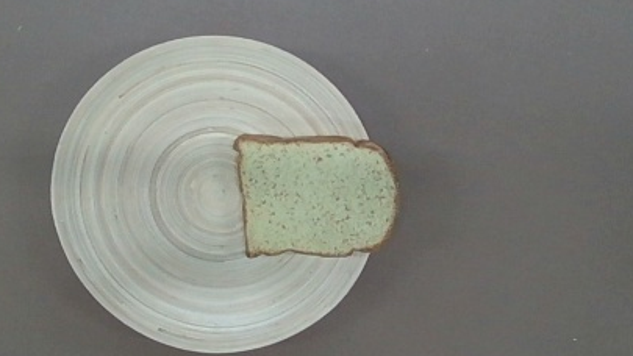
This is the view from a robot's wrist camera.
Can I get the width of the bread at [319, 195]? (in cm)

13.9 centimeters wide.

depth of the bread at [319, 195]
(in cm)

The depth is 54.0 centimeters.

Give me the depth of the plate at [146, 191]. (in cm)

Close to 57.4 centimeters.

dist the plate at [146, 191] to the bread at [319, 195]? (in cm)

Around 16.4 centimeters, point to point.

